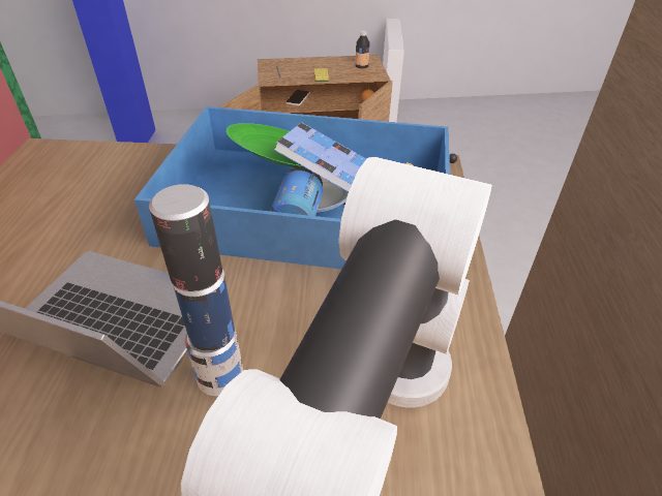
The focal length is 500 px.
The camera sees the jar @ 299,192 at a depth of 96.9 centimetres.
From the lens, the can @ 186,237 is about 55.6 centimetres away.
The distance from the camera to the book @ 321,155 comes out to 101.6 centimetres.
